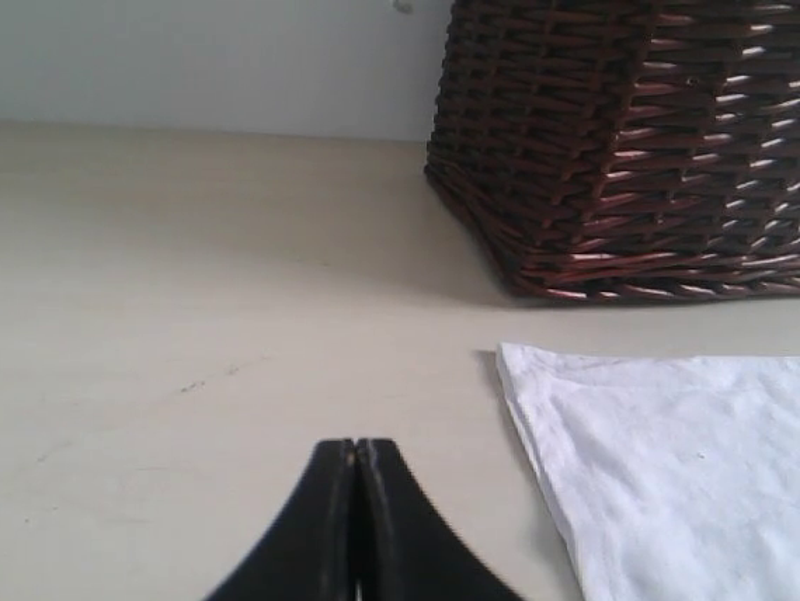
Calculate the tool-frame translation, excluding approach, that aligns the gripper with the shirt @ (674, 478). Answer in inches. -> 6.3 inches to the right; 5.1 inches down
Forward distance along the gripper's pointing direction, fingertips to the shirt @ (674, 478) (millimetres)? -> 195 millimetres
